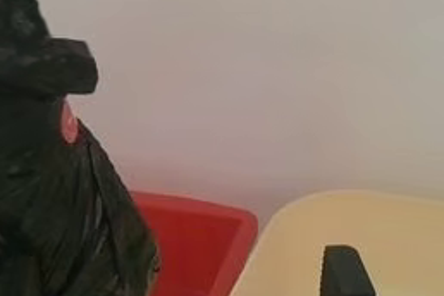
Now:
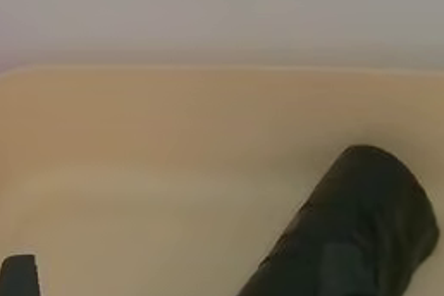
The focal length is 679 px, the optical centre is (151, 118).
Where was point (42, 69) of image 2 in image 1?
[359, 194]
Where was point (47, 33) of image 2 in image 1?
[352, 166]
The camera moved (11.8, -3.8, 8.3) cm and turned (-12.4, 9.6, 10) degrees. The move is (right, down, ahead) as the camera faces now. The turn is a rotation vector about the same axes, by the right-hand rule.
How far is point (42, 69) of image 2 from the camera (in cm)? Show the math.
Match in image 1: (359, 194)
Lens distortion: small
With the camera's turn undone = (359, 194) rotated by (12.4, -9.6, -10) degrees = (237, 20)
Disparity in x = 237 − 42 = 195 px
Pixels from centre = 237 − 151 = 86 px
Depth = (focal length × move right − pixels from centre × move ahead) / disparity = (679 × 11.8 − 86 × 8.3) / 195 = (8012.2 − 713.8) / 195 = 7298.4 / 195 = 37.4 cm
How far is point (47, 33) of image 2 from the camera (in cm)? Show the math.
Match in image 1: (352, 166)
Lens distortion: small
With the camera's turn undone = (352, 166) rotated by (12.4, -9.6, -10) degrees = (227, -6)
Disparity in x = 227 − 47 = 180 px
Pixels from centre = 227 − 151 = 76 px
Depth = (focal length × move right − pixels from centre × move ahead) / disparity = (679 × 11.8 − 76 × 8.3) / 180 = (8012.2 − 630.8) / 180 = 7381.4 / 180 = 41.0 cm
